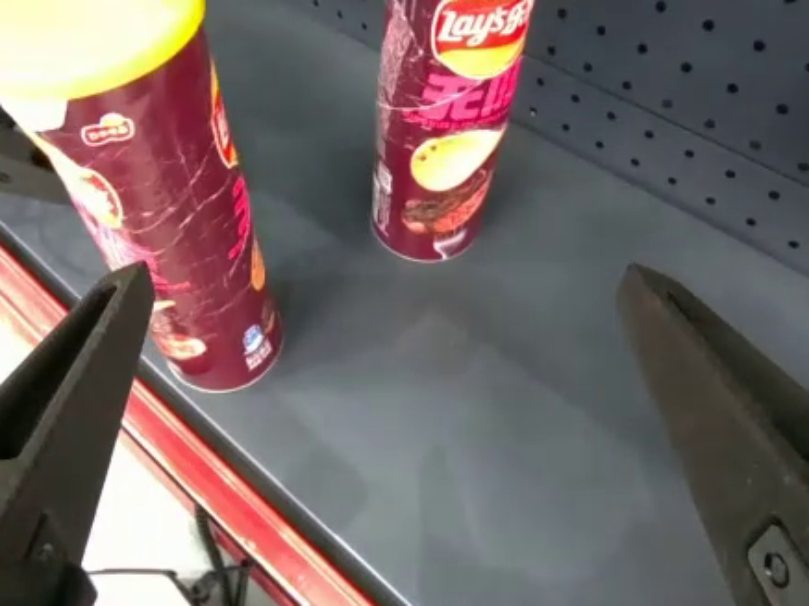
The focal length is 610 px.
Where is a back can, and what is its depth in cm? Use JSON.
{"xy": [460, 101], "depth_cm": 25.0}
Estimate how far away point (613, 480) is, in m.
0.289
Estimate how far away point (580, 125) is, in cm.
38.3
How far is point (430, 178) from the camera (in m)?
0.296
